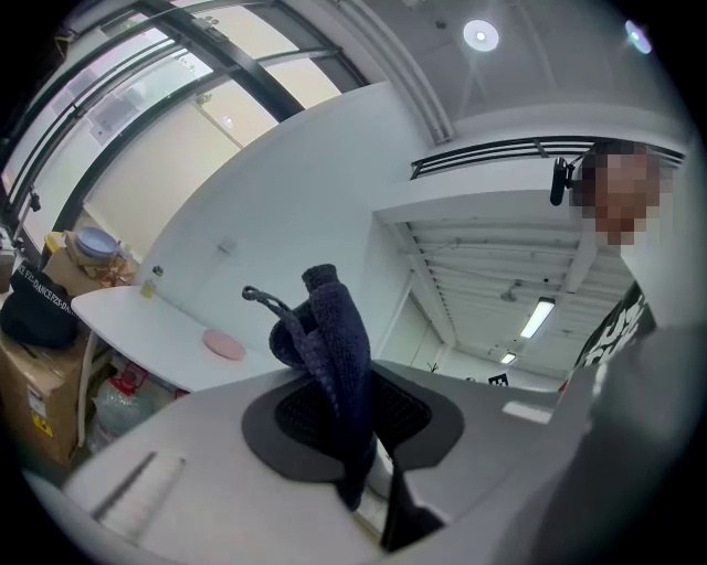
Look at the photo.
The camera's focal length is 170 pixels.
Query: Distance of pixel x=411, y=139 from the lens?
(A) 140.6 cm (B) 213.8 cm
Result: B
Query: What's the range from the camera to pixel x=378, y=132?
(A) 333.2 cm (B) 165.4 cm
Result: B
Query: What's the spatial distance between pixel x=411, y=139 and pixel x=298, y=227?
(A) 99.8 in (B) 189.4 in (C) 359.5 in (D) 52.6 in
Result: A
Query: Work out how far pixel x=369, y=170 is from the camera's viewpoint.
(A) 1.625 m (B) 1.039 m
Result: A
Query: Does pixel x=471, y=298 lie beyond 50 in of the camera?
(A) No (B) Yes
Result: B
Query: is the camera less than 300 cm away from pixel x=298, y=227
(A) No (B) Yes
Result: B
